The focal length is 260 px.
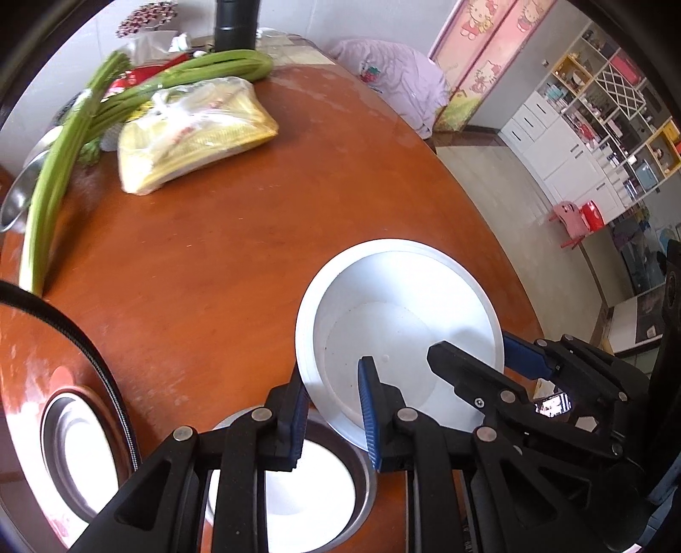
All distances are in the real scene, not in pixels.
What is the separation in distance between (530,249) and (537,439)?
2096 mm

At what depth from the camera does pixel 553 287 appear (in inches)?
60.56

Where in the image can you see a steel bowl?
(357,480)

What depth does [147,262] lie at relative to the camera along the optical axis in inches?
8.96

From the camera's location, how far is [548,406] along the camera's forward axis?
528mm

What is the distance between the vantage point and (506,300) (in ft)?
1.057

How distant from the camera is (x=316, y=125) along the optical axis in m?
0.351

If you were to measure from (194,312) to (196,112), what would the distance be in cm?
25.7

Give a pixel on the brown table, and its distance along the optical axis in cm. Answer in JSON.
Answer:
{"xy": [221, 272], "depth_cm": 24.5}

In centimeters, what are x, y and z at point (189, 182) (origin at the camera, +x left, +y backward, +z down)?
(18.8, -26.9, -14.6)

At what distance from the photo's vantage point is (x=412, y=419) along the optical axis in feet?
0.247

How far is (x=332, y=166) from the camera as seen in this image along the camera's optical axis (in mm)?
325

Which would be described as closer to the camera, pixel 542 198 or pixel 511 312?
pixel 511 312

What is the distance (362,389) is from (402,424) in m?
0.029

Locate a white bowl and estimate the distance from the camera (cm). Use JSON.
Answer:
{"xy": [400, 323], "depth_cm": 16.0}

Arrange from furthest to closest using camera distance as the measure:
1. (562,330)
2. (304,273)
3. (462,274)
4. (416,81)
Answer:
1. (562,330)
2. (416,81)
3. (304,273)
4. (462,274)

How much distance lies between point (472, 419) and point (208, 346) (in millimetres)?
220

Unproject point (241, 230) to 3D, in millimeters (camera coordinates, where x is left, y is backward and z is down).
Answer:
(105, -265, -72)

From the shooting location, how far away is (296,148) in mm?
323

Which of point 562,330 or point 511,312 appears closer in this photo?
point 511,312
